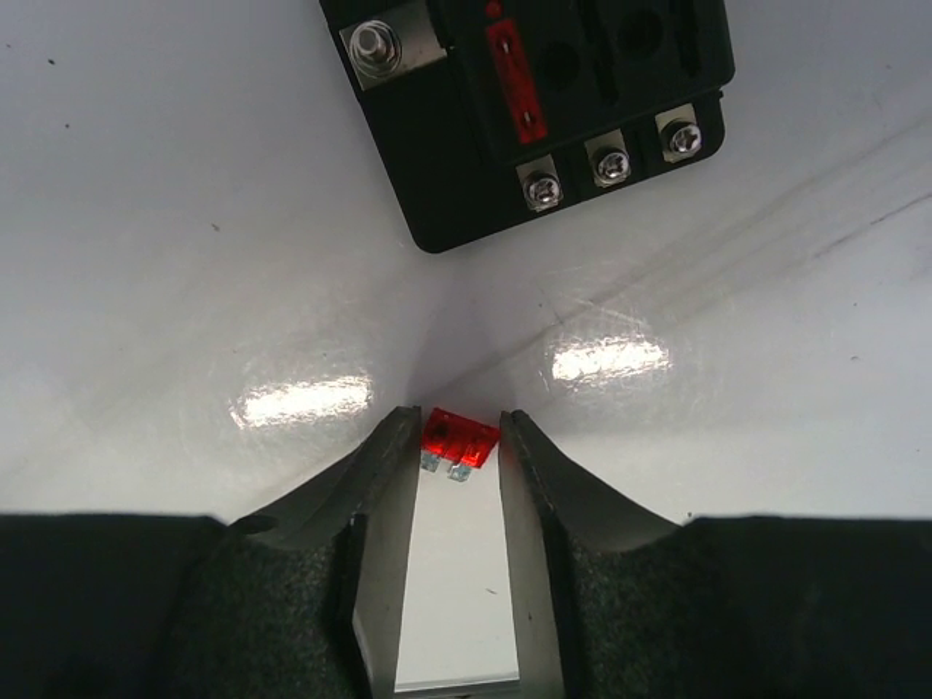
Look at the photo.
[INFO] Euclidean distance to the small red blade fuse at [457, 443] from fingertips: 6 millimeters
